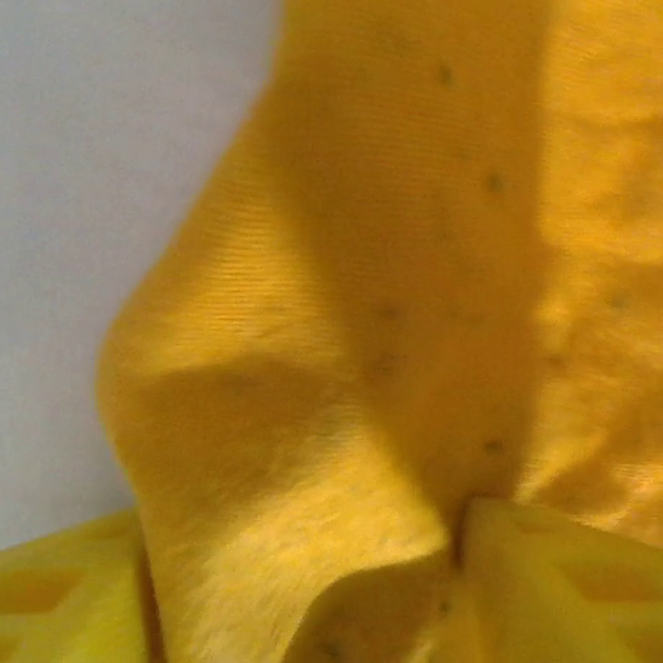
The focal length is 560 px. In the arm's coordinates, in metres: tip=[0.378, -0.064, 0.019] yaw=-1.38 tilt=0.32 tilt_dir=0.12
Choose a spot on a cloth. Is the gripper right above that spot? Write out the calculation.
Cloth: at (462, 273)
Where the gripper would land: (321, 528)
Offset right in the image ≈ 0.023 m
Offset up in the image ≈ 0.041 m
Image right, in the arm's axes = (cos(yaw), sin(yaw)) = (cos(-1.38), sin(-1.38)) = (0.190, -0.982)
Image up, in the arm's axes = (-sin(yaw), cos(yaw)) = (0.982, 0.190)
Move = offset right * image right + offset up * image up = 0.023 * (0.190, -0.982) + 0.041 * (0.982, 0.190) = (0.045, -0.015) m
Target = tip + move = (0.378, -0.064) + (0.045, -0.015) = (0.423, -0.079) m
Length of the move = sqrt(0.045^2 + (-0.015)^2) = 0.047 m
Lined up (within 0.02 m)? 0.047 >= 0.02, so no
